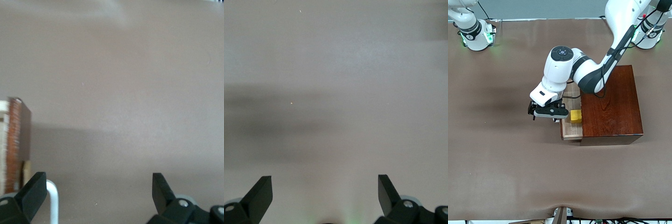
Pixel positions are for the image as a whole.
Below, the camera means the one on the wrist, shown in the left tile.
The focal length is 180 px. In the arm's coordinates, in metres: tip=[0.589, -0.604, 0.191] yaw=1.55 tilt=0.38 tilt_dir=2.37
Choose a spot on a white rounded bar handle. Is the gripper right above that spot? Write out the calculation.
White rounded bar handle: pixel (54, 201)
Spot straight below the gripper: (79, 164)
Error right in the image ≈ -0.044 m
Error up in the image ≈ -0.063 m
Image right, in the arm's axes = (cos(yaw), sin(yaw)) = (cos(1.55), sin(1.55)) = (0.021, 1.000)
Image up, in the arm's axes = (-sin(yaw), cos(yaw)) = (-1.000, 0.021)
Move = error right · image right + error up · image up = -0.044 · (0.021, 1.000) + (-0.063) · (-1.000, 0.021) = (0.062, -0.045) m
Target = tip + move = (0.589, -0.604) + (0.062, -0.045) = (0.651, -0.649) m
Length of the move = √(0.062² + (-0.045)²) = 0.077 m
Lined up (within 0.02 m)? 0.077 ≥ 0.02, so no
